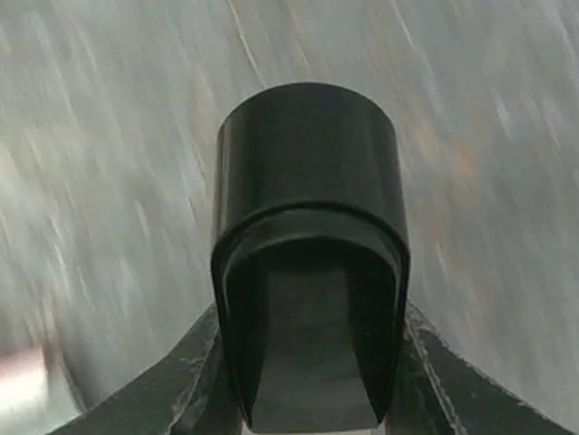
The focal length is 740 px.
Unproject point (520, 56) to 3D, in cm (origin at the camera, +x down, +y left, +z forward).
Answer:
(-5.2, -7.5, 23.4)

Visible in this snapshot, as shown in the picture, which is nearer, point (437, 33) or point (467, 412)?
point (467, 412)

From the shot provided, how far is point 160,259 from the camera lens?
0.781ft

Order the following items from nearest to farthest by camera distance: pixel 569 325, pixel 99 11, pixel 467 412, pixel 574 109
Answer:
1. pixel 467 412
2. pixel 99 11
3. pixel 574 109
4. pixel 569 325

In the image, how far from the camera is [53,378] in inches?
9.11

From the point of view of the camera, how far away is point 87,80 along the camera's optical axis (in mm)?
221

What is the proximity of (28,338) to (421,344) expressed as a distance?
16.7 centimetres

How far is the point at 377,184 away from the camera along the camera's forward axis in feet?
0.361

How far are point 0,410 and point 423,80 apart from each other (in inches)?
6.49

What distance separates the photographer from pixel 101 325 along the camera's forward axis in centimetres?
24.2

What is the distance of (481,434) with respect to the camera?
0.255ft

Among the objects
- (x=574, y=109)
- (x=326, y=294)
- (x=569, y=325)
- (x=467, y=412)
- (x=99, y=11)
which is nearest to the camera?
(x=467, y=412)

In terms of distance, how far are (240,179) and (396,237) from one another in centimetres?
2.5

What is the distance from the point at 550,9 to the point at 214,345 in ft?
0.572

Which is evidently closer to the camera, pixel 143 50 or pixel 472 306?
pixel 143 50

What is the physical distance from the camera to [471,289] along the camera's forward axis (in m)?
0.255

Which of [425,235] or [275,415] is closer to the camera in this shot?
[275,415]

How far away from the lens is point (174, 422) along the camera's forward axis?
8.4 centimetres

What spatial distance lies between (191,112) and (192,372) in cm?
13.8

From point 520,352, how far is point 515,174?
0.221ft

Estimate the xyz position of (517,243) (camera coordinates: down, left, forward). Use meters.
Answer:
(0.009, -0.080, 0.252)

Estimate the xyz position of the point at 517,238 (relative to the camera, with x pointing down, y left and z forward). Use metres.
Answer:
(0.007, -0.079, 0.251)

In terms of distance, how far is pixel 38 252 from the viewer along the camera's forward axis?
0.764ft
